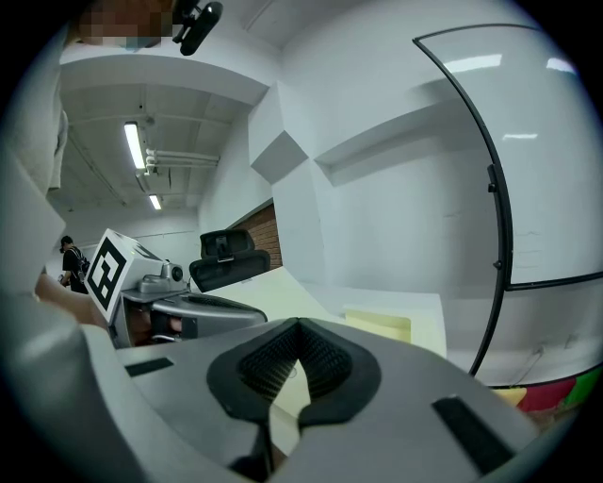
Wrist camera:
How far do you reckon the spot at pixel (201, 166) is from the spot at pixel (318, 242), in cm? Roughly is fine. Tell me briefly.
283 cm
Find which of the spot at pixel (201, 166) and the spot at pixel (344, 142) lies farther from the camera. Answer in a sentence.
I think the spot at pixel (201, 166).
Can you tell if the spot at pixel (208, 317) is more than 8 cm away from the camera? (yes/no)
yes
